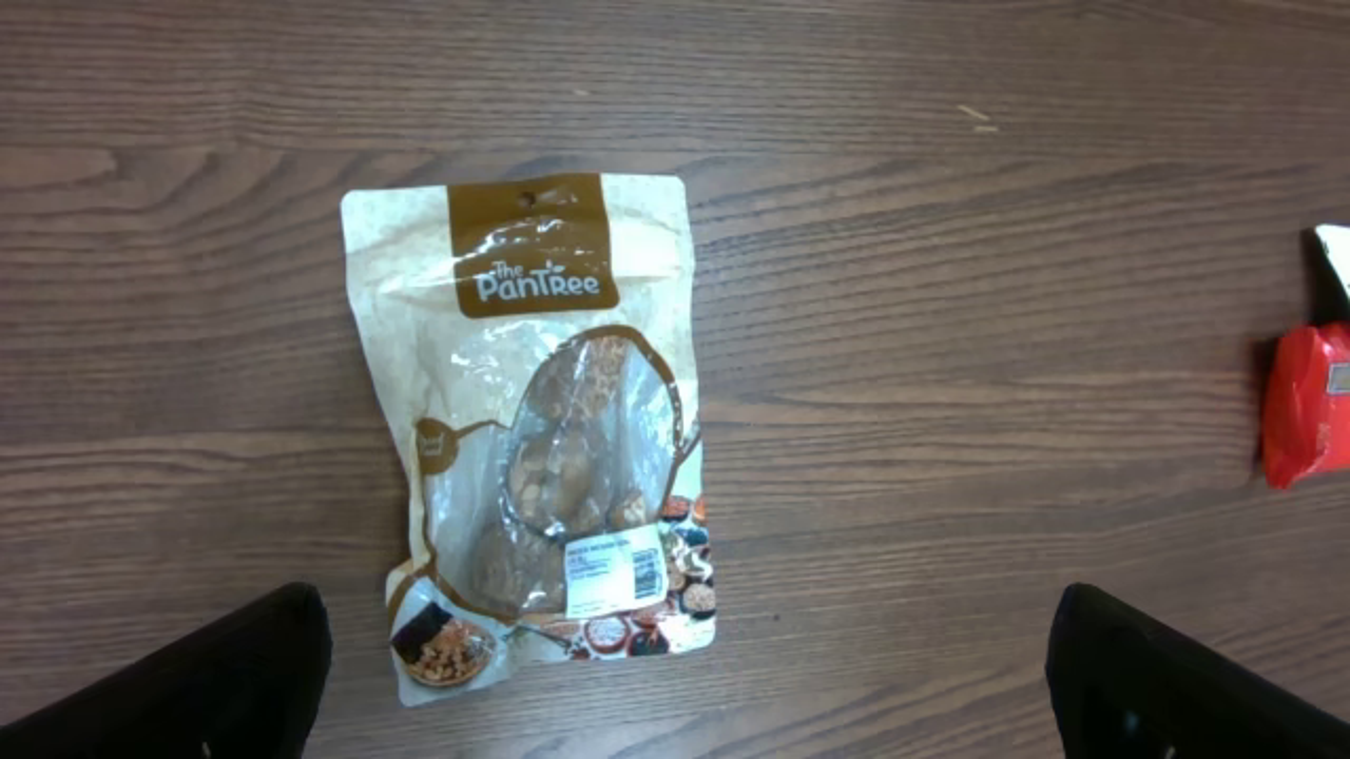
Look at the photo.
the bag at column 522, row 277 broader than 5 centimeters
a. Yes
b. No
a
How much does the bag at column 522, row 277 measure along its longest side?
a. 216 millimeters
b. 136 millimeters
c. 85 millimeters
a
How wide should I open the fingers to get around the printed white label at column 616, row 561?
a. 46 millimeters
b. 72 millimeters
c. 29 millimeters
a
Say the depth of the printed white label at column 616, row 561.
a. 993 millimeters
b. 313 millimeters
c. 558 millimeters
b
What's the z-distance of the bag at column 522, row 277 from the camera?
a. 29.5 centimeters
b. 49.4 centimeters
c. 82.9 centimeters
a
